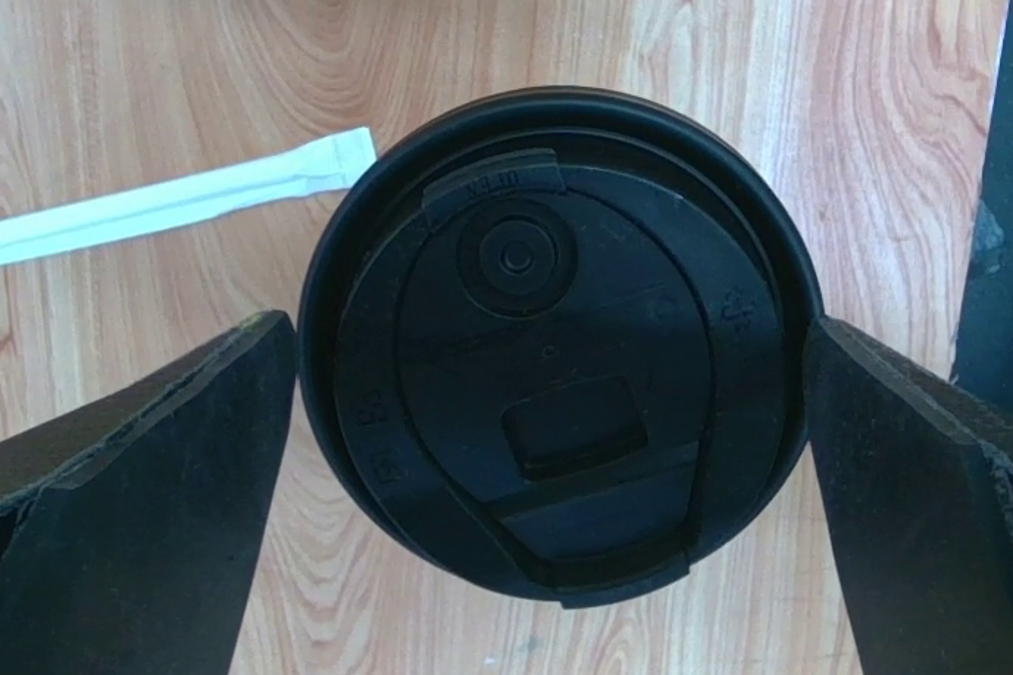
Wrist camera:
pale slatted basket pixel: not in view
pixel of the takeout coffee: column 556, row 418
